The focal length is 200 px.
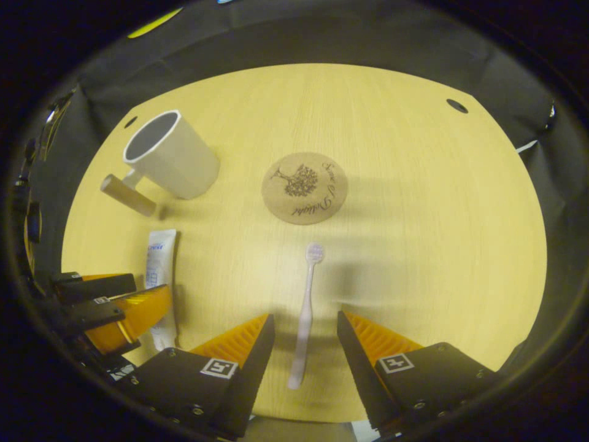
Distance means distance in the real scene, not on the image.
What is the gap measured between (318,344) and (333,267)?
0.269ft

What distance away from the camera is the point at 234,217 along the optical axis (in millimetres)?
194

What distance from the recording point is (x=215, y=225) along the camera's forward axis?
193 millimetres

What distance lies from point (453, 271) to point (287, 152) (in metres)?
0.227

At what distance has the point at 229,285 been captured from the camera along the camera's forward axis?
173mm

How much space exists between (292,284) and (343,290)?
0.045 m

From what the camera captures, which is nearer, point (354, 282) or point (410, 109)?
point (354, 282)

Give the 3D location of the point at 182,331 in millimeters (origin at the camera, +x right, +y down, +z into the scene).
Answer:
(-122, 129, 160)

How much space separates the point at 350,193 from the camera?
0.190m

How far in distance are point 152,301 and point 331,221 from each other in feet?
0.589

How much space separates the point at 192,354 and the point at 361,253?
0.511 ft

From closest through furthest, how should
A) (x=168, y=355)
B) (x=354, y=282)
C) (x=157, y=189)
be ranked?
(x=168, y=355) < (x=354, y=282) < (x=157, y=189)

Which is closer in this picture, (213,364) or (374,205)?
(213,364)

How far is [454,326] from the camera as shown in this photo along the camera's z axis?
0.130m

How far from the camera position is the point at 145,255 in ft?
0.637

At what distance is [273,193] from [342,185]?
0.223 ft

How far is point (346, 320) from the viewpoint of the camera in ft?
0.411

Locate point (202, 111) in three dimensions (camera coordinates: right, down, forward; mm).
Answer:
(-159, -223, 280)

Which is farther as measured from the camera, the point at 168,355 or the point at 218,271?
the point at 218,271

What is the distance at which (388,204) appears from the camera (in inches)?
7.14

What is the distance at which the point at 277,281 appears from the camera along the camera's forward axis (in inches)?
6.69

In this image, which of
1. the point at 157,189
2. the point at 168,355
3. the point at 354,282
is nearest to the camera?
the point at 168,355

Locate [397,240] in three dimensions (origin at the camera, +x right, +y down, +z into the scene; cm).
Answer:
(9.5, 1.8, 16.9)
